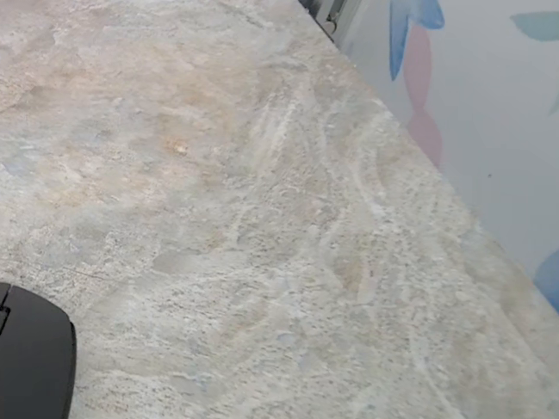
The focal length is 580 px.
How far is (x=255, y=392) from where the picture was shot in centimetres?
21.1

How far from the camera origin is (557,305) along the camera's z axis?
14.59 inches

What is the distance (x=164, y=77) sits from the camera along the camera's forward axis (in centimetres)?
34.5

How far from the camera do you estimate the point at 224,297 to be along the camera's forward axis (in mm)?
239

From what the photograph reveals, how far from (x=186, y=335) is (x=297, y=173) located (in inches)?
4.82

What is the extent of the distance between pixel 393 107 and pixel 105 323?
315mm

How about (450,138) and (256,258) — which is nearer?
(256,258)

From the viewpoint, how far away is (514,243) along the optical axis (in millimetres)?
393

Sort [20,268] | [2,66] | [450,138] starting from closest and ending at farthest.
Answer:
[20,268] → [2,66] → [450,138]

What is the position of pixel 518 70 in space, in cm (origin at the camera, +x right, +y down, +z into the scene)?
(12.0, -6.8, 40.0)

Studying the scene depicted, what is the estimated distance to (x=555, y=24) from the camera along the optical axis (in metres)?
0.383

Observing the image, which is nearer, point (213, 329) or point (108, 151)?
point (213, 329)

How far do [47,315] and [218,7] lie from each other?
29.9cm

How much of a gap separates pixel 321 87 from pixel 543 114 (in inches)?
4.37

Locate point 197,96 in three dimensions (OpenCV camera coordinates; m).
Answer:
(-0.047, -0.059, 0.341)

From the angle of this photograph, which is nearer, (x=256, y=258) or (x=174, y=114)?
(x=256, y=258)

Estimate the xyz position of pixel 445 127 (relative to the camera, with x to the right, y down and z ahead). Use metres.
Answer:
(0.094, -0.045, 0.436)

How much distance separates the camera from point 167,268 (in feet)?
0.782

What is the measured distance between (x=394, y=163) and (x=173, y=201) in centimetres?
12.7

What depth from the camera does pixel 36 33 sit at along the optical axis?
33.2cm

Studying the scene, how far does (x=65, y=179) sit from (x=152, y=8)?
18.3cm

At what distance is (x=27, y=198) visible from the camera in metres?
0.236

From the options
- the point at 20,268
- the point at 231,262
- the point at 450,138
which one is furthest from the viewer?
the point at 450,138
